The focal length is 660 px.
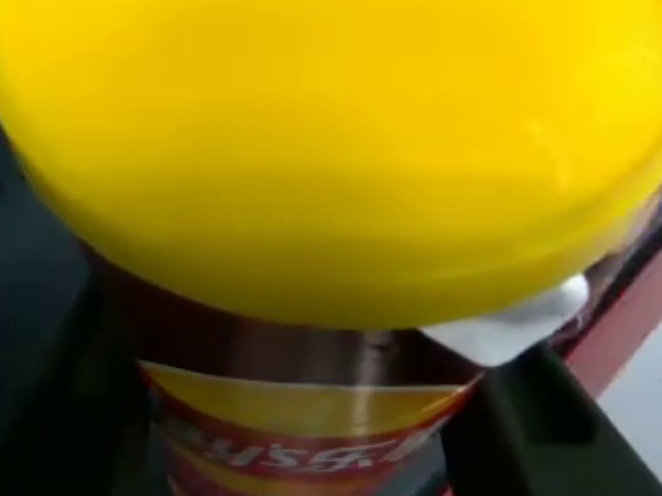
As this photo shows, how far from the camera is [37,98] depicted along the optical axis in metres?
0.06

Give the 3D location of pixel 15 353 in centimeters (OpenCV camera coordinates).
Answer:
(-16.3, 5.5, 31.8)

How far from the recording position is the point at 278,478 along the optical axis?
9.3 cm

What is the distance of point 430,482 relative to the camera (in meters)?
0.28

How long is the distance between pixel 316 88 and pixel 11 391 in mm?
303

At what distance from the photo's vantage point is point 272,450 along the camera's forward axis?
8.3 centimetres

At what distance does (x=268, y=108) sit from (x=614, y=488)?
57 millimetres

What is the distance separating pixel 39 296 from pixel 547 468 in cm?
32.6

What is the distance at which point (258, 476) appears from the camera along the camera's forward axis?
0.09m

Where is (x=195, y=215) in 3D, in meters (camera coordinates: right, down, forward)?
(-0.011, -0.003, 0.051)

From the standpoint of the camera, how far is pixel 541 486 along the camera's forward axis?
77 millimetres

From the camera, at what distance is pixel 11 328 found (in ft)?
1.08

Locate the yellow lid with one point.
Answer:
[337, 88]

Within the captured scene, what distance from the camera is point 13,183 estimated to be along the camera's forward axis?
398mm
